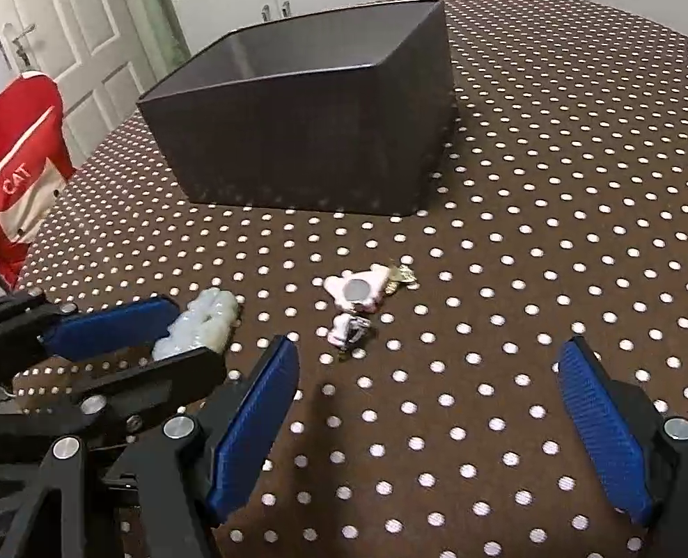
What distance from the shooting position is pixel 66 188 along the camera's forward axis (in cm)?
32.5

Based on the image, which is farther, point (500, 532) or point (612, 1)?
point (612, 1)

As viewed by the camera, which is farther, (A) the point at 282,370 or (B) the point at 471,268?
(B) the point at 471,268

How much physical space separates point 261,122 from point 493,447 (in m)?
0.145

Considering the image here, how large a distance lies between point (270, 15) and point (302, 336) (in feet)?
3.762

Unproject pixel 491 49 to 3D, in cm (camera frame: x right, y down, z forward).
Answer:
(10.5, -17.1, 27.2)

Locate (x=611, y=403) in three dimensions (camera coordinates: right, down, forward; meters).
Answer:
(0.054, 0.028, 0.075)

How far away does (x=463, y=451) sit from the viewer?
110mm

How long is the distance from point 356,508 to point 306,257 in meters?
0.102

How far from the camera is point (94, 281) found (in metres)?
0.213

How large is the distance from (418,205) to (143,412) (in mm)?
133

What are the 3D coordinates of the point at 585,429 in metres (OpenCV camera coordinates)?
(0.055, 0.038, 0.086)

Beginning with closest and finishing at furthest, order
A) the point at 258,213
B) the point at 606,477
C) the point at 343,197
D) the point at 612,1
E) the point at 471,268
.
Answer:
the point at 606,477, the point at 471,268, the point at 343,197, the point at 258,213, the point at 612,1

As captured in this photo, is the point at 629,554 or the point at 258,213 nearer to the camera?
the point at 629,554

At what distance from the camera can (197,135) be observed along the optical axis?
0.187 metres

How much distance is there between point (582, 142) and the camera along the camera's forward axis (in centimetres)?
17.6

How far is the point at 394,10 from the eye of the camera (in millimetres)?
189

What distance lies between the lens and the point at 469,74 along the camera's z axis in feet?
0.820

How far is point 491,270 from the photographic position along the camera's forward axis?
14.7 centimetres

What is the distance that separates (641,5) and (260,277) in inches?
38.46

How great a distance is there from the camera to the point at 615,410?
73mm

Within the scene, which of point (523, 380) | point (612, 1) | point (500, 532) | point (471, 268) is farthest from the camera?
point (612, 1)

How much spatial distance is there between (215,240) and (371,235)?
0.080 m
